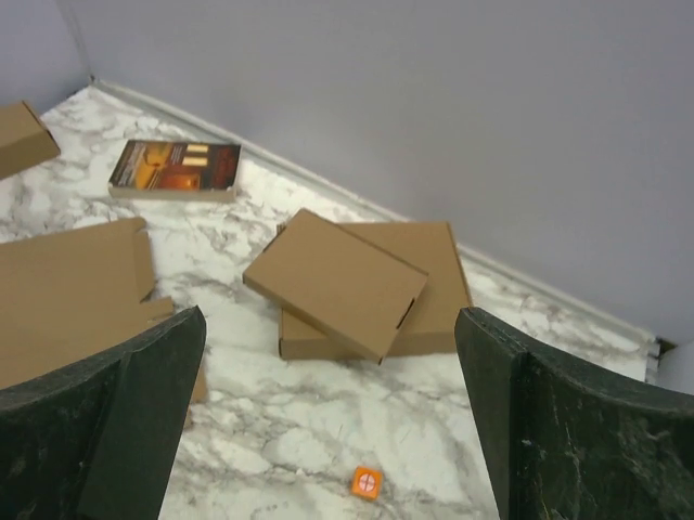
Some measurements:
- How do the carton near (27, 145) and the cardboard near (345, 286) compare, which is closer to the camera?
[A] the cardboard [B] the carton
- [A] the cardboard
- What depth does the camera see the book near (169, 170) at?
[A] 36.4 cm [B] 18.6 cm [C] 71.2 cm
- [C] 71.2 cm
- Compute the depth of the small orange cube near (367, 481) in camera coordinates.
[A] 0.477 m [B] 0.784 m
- [A] 0.477 m
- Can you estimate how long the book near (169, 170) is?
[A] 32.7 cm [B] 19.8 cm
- [B] 19.8 cm
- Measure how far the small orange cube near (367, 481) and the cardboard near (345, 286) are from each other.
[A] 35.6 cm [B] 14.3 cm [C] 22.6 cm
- [C] 22.6 cm
